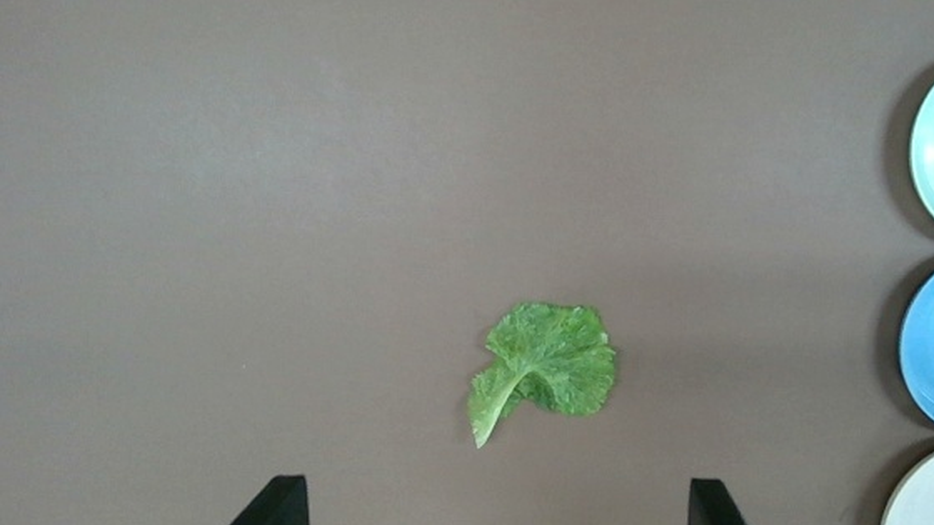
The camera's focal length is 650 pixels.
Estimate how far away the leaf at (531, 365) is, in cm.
65.9
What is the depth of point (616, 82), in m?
0.633
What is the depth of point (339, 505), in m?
0.668
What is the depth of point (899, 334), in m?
0.659
